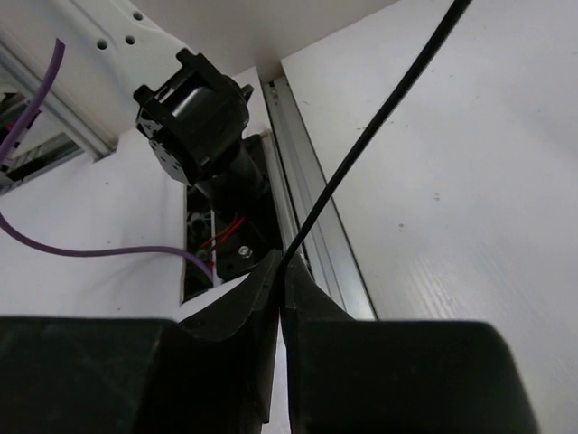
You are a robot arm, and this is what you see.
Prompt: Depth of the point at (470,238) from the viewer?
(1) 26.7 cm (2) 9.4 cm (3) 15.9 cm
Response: 1

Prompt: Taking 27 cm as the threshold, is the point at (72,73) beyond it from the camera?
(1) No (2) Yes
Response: 2

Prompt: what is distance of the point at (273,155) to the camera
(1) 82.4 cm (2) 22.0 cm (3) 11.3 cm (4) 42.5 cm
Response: 4

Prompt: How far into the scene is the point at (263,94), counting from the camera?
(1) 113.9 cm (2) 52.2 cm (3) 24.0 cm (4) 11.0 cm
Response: 2

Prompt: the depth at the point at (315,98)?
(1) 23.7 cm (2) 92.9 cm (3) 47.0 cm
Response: 3

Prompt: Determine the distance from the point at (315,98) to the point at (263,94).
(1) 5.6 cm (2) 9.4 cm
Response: 2

